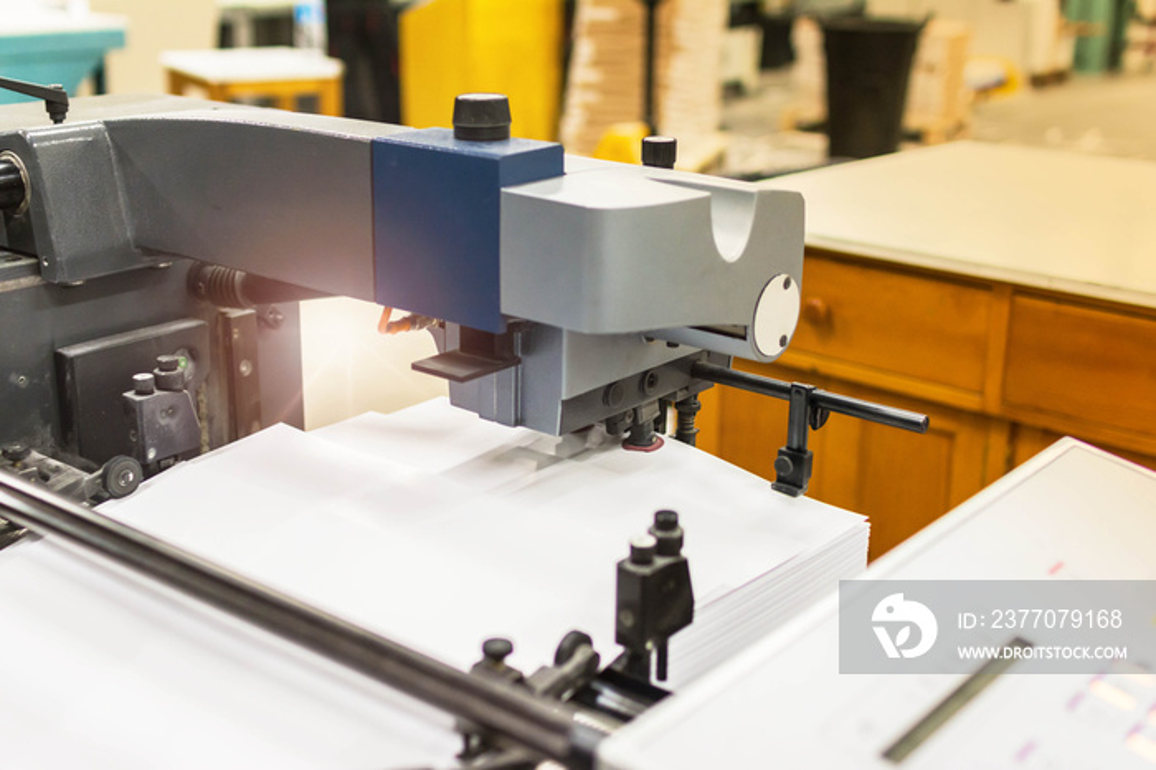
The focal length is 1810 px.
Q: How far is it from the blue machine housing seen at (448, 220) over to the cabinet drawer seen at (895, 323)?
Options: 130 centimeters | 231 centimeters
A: 130 centimeters
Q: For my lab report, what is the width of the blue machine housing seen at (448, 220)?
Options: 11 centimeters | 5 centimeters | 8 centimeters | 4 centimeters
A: 11 centimeters
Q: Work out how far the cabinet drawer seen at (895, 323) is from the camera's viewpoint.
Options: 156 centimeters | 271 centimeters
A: 271 centimeters
